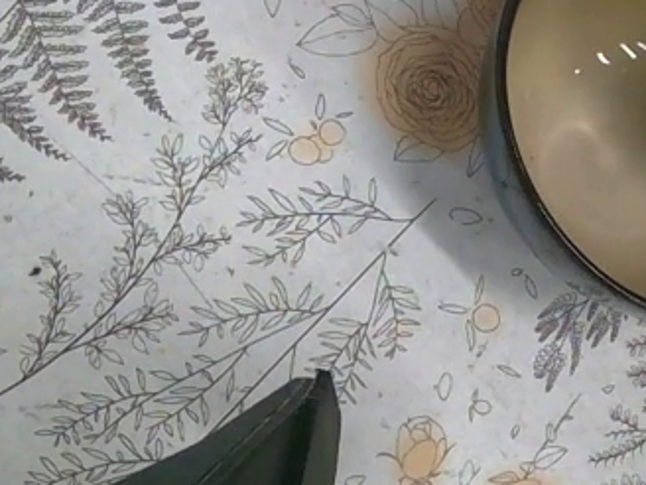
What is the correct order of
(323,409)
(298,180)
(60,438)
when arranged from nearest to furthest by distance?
(323,409)
(60,438)
(298,180)

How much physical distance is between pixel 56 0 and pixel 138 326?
9.7 centimetres

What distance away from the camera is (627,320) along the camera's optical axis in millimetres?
275

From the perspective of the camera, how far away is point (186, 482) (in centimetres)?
9.9

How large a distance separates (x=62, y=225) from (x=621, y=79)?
6.81 inches

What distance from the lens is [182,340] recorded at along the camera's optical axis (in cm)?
25.5

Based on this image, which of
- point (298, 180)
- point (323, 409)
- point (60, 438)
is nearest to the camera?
point (323, 409)

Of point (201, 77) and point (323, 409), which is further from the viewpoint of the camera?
point (201, 77)

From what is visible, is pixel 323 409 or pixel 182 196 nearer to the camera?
pixel 323 409

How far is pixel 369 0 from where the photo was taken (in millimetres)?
281

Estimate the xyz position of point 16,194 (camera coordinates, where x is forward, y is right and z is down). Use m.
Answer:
(0.257, -0.082, -0.013)

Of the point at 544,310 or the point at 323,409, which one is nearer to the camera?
the point at 323,409

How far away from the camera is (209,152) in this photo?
0.266m

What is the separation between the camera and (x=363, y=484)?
0.836 ft

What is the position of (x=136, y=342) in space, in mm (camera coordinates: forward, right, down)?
(254, -50, 28)

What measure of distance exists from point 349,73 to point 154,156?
2.55 inches

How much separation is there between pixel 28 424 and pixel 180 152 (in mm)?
86

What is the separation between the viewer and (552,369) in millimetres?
268

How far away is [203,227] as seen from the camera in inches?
10.31

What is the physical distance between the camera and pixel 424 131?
0.277 meters

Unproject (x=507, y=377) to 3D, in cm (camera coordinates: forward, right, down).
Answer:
(26.6, 5.9, 4.3)

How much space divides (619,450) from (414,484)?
0.071m
